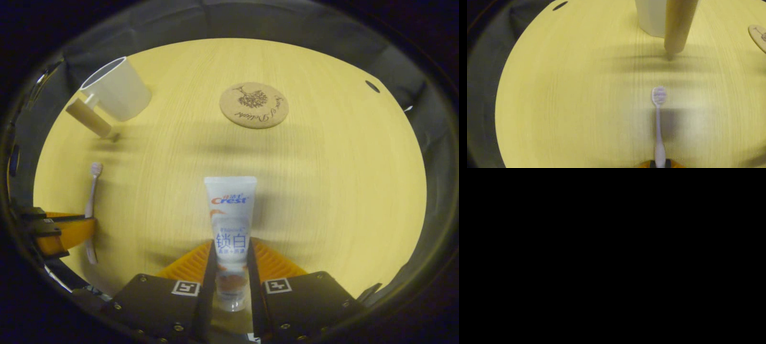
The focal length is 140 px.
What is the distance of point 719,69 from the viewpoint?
0.134 metres

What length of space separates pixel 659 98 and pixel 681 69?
0.170 ft

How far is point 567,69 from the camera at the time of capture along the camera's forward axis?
0.202 metres

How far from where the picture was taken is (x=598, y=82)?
0.175 metres

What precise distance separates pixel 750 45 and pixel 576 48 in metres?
0.295

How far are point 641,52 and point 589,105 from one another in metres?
0.104

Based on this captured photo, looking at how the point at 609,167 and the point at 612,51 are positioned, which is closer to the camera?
the point at 609,167

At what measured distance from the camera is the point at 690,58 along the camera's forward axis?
15.2 cm

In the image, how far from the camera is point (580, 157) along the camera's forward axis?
14.9cm

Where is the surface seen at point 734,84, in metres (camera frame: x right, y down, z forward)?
(0.147, -0.007, 0.121)

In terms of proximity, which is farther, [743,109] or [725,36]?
[725,36]

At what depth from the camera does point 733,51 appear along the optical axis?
13.7 cm

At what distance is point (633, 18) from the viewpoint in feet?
0.669

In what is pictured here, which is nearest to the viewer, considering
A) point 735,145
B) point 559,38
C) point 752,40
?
point 735,145

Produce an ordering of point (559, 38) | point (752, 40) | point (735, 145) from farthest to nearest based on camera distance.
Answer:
point (559, 38), point (752, 40), point (735, 145)

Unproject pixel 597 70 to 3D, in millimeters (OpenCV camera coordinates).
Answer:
(-27, -21, 183)

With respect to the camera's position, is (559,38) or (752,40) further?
(559,38)

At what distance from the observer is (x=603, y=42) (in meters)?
0.200

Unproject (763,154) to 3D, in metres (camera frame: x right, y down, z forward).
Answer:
(0.193, 0.101, 0.068)

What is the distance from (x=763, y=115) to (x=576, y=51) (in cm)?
30.6

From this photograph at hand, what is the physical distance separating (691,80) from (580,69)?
6.03 inches

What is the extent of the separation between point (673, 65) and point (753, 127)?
14.6cm

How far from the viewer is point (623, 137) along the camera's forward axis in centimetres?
14.1
